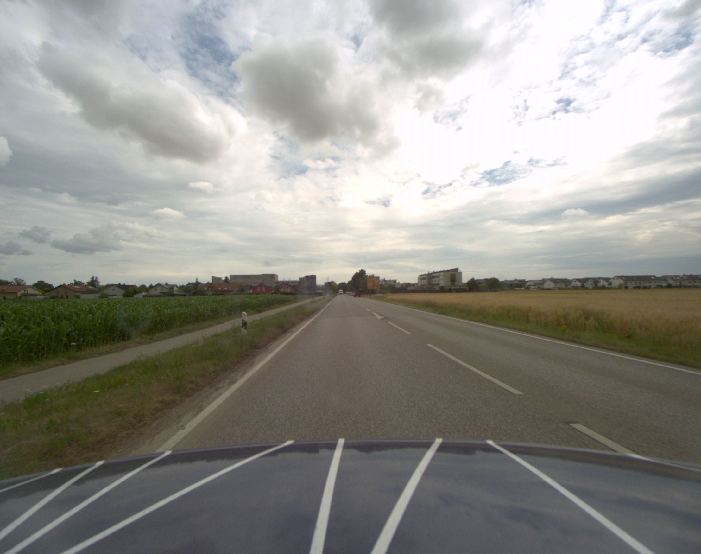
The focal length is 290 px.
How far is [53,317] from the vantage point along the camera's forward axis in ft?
30.7

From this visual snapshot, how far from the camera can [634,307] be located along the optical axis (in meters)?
12.9

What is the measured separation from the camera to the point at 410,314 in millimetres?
20753

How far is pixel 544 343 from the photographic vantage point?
9.27 m

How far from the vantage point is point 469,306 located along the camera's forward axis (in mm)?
19217

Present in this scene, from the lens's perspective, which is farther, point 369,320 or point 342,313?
point 342,313

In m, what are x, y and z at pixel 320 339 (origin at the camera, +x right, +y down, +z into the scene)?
(-1.04, 2.18, 9.93)

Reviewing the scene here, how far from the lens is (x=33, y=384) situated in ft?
19.8

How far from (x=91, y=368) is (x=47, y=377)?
2.81 feet

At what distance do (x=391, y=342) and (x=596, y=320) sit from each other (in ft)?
24.2

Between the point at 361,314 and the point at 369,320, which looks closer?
the point at 369,320

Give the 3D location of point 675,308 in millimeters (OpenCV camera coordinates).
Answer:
(13472, 1309, 12334)

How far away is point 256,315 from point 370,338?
16.6 meters

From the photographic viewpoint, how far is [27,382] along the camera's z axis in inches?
244

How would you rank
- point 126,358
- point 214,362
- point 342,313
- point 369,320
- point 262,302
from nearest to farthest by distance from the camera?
1. point 214,362
2. point 126,358
3. point 369,320
4. point 342,313
5. point 262,302

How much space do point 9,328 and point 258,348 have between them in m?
7.21

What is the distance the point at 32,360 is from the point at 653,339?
57.0 ft

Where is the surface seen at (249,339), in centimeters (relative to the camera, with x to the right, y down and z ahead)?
(-307, 190, 853)

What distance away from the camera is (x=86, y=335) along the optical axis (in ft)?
31.5

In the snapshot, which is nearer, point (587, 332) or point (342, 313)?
point (587, 332)

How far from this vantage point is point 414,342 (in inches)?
358

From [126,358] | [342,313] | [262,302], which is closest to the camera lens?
[126,358]

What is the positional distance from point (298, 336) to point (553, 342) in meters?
8.57
